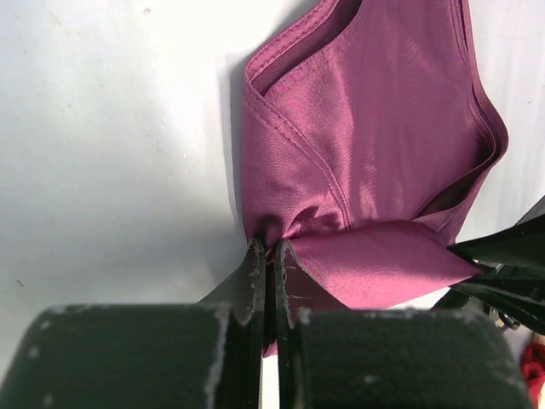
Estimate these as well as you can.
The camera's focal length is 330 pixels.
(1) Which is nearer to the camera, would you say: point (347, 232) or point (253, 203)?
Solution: Point (253, 203)
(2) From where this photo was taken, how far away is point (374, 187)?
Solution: ~19.4 cm
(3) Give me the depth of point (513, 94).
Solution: ~31.9 cm
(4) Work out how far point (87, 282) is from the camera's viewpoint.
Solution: ~10.5 cm
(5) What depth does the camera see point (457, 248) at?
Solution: ~26.0 cm
